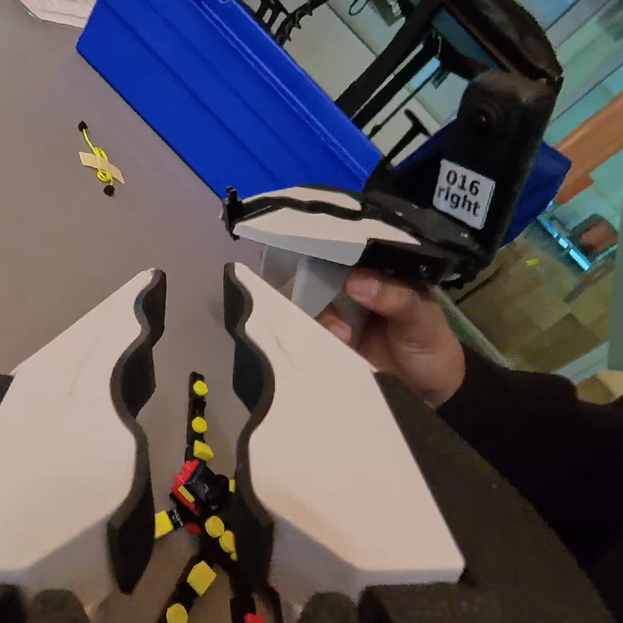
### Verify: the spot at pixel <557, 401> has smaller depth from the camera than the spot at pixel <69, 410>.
no

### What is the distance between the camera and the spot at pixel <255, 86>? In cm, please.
roughly 43.3 centimeters

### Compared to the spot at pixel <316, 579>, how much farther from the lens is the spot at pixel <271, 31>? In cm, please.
roughly 376.2 centimeters

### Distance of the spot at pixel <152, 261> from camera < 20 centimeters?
no

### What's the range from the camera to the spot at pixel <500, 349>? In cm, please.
roughly 454.8 centimeters

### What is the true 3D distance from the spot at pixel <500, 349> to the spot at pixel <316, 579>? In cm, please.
roughly 470.3 centimeters

